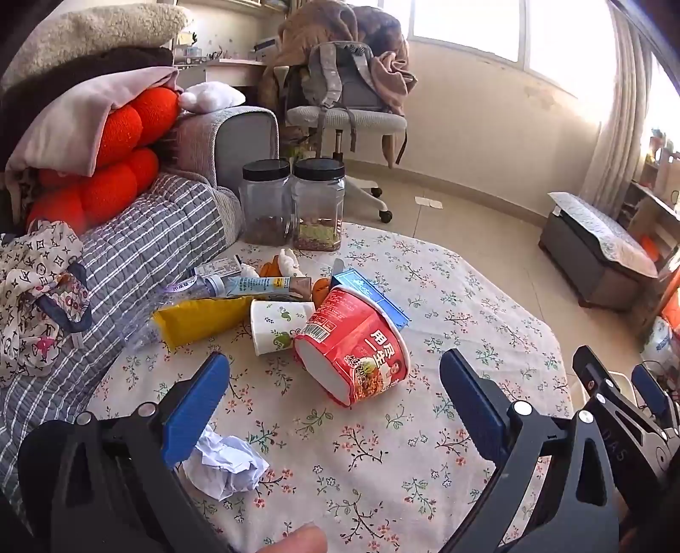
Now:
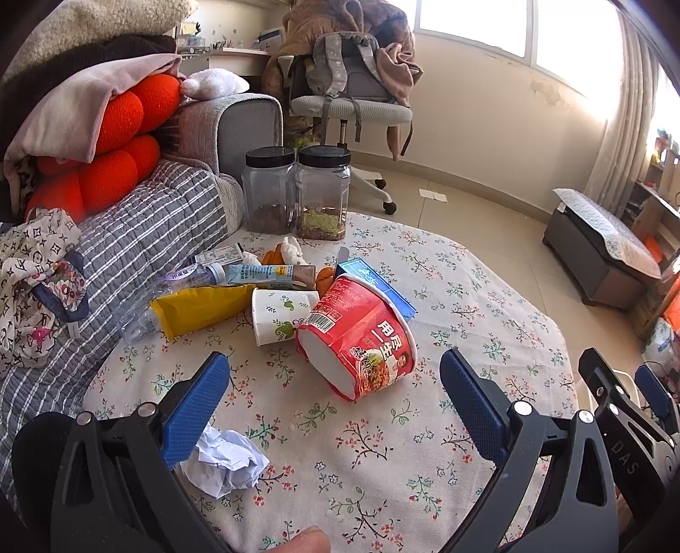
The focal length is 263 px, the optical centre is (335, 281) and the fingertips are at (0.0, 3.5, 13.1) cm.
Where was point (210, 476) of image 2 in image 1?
[212, 479]
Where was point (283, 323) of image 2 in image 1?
[280, 333]
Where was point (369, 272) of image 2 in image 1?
[363, 283]
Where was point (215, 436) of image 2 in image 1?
[217, 441]
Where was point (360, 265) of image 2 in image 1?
[355, 276]
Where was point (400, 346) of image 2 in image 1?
[392, 354]
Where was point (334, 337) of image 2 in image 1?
[329, 346]
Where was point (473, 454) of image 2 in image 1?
[466, 456]
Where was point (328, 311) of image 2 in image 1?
[323, 322]
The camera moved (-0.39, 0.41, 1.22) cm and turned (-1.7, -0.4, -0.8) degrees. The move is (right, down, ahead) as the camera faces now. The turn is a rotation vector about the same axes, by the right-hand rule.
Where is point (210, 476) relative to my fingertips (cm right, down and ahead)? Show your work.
Same point in image 1: (212, 479)
Lens distortion: too large to triangulate
Depth: about 15.7 cm
Right of the camera: about -10.6 cm
Down from the camera: about 16.4 cm
From the fingertips = (right, down, depth) - fingertips = (-10.6, 16.4, 15.7) - (0.0, 3.5, 13.1) = (-10.6, 12.9, 2.6) cm
If I closed now, would that point be between the fingertips? no
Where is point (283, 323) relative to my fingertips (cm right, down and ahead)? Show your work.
Same point in image 1: (280, 333)
Lens distortion: small
With the camera's turn undone = (280, 333) rotated by (1.7, 0.4, 0.8) degrees = (282, 324)
Shift in x = 282 - 283 = -1 px, too small to triangulate
Depth: about 28.5 cm
Right of the camera: about -5.8 cm
Down from the camera: about 4.6 cm
From the fingertips = (right, down, depth) - fingertips = (-5.8, 4.6, 28.5) - (0.0, 3.5, 13.1) = (-5.8, 1.1, 15.4) cm
If I closed now, would that point be between the fingertips? no
